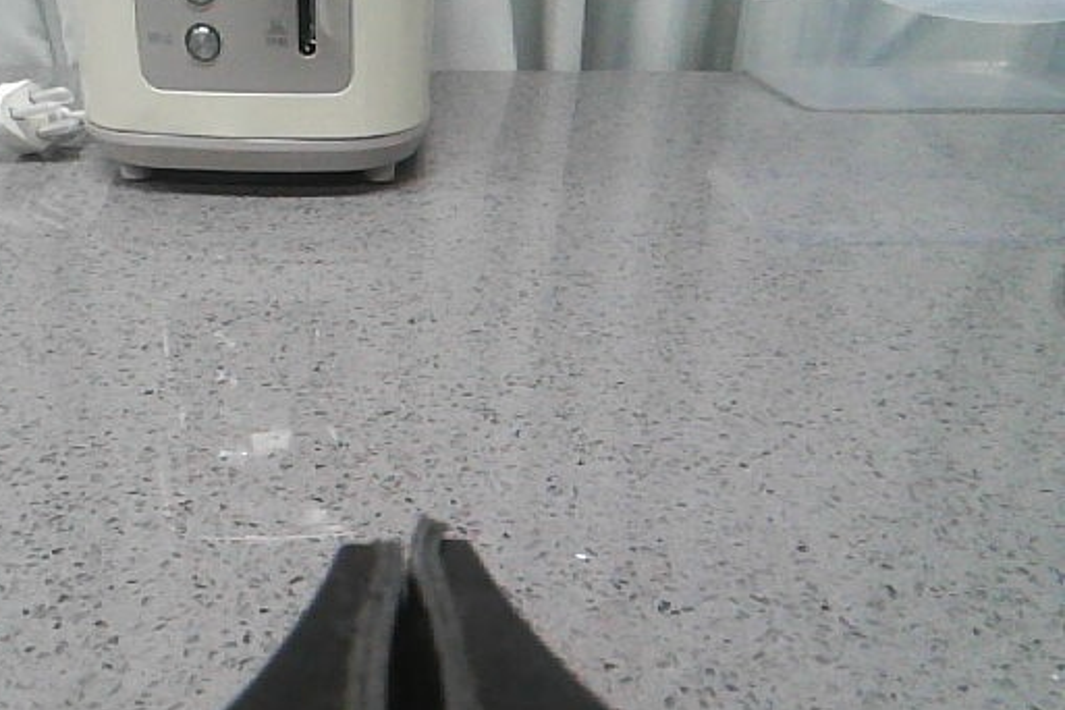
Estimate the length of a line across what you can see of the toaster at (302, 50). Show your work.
Real size ≈ 13.8 cm
Endpoints: (82, 50), (428, 50)
Size in the image = 428 - 82 = 346 px
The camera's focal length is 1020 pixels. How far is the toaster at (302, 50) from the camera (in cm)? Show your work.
Depth = focal length · real size / size in the image = 1020 · 13.8 / 346 = 40.7 cm
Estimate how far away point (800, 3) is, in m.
0.560
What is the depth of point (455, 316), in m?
0.331
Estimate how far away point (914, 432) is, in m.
0.272
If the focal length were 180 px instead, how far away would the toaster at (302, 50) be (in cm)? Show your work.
Depth = focal length · real size / size in the image = 180 · 13.8 / 346 = 7.2 cm
